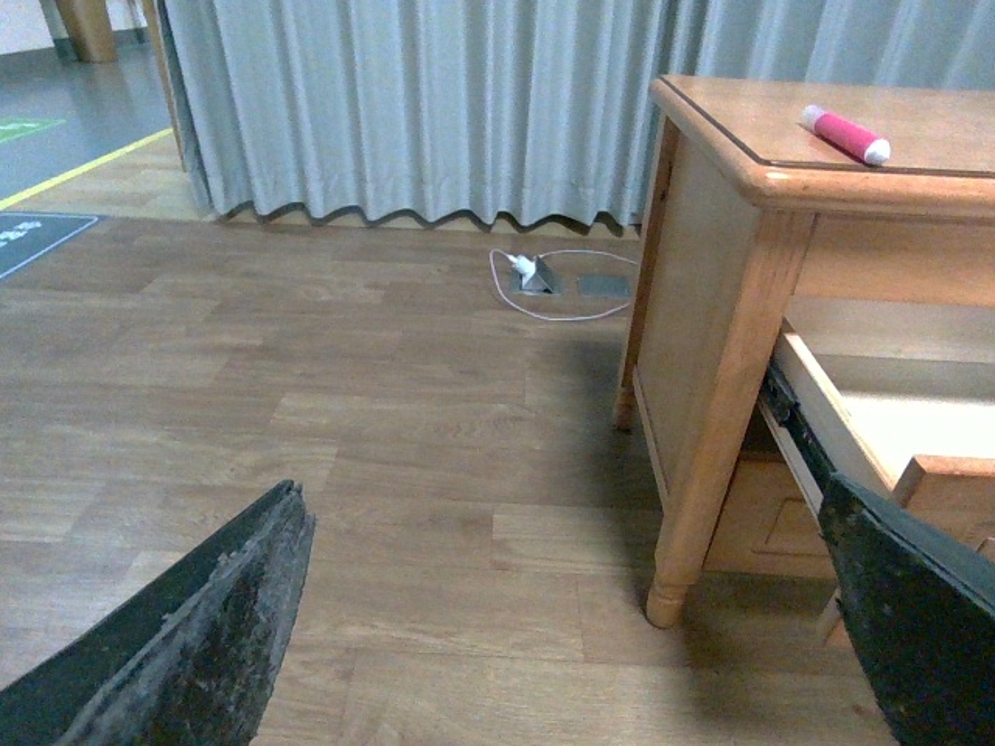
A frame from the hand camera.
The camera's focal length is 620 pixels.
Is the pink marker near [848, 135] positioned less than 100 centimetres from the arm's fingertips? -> Yes.
